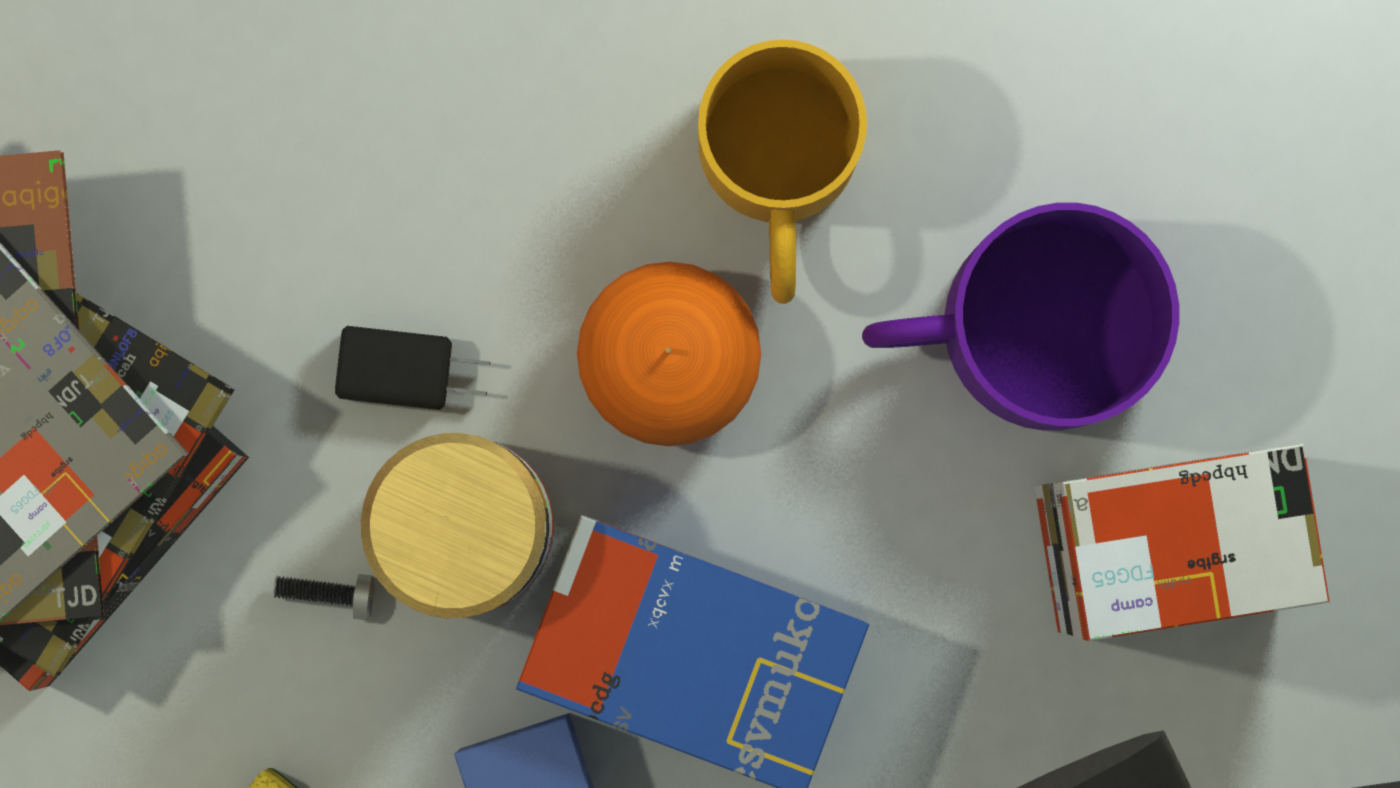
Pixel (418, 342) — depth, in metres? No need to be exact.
About 1.9 metres.
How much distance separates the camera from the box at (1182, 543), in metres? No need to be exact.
About 1.8 metres.
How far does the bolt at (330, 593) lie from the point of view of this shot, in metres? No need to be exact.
About 1.9 metres.
